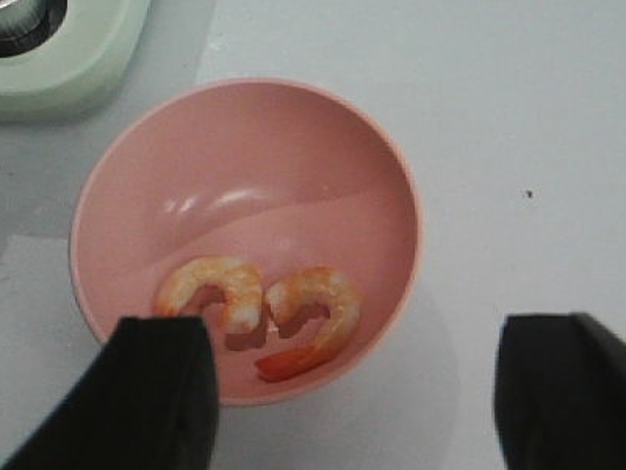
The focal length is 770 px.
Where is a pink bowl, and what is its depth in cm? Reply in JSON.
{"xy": [265, 171], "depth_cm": 35.2}
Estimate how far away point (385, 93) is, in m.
0.395
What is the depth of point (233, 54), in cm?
40.6
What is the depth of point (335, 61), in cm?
40.3
